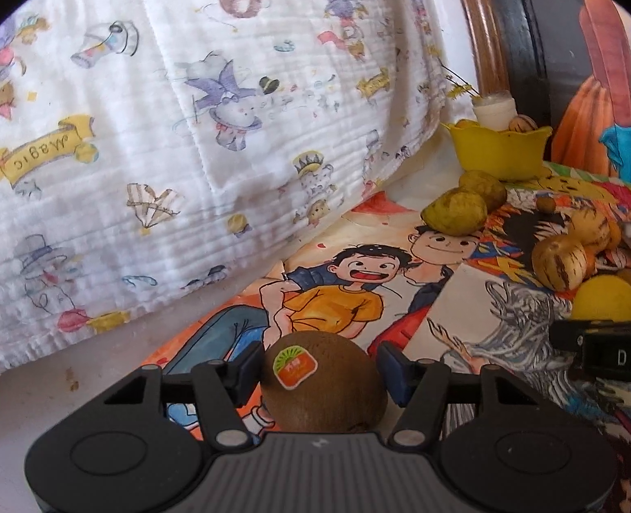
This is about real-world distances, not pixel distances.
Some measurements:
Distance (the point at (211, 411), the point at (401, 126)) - 408mm
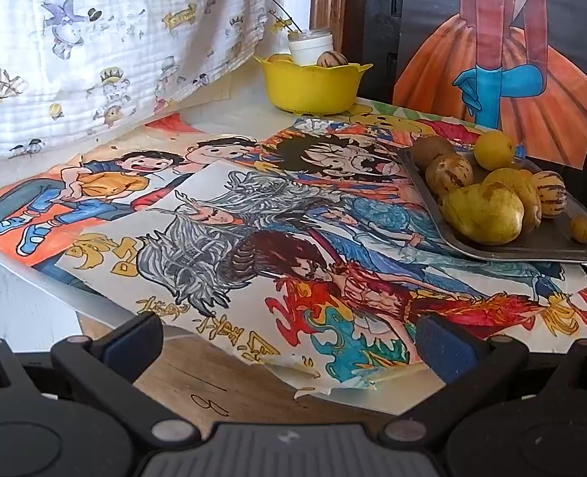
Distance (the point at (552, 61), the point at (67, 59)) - 1066mm
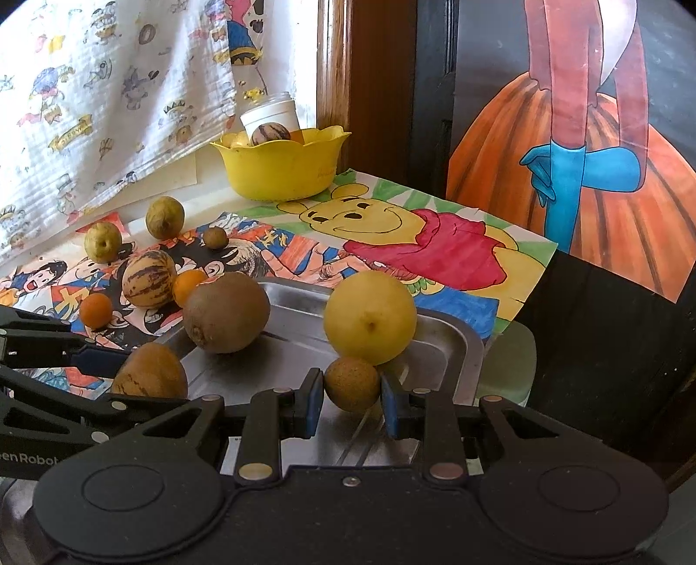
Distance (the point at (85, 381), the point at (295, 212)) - 334mm
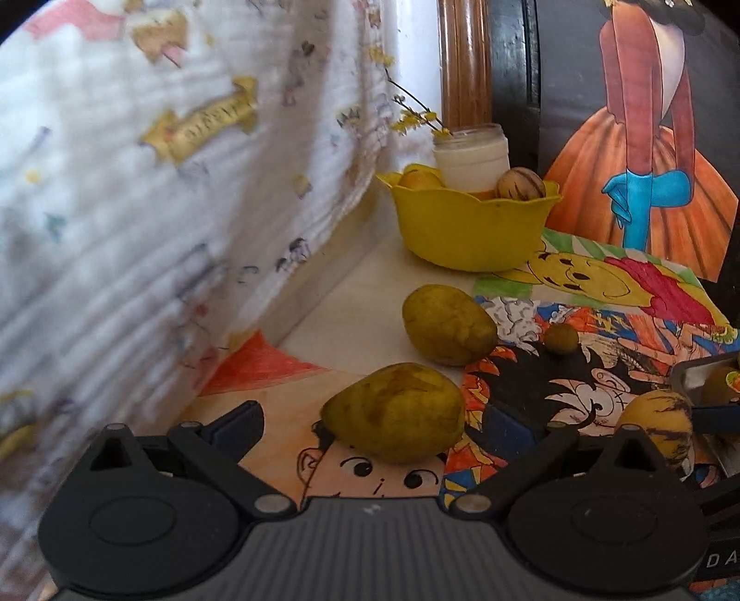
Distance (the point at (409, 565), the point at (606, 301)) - 363mm
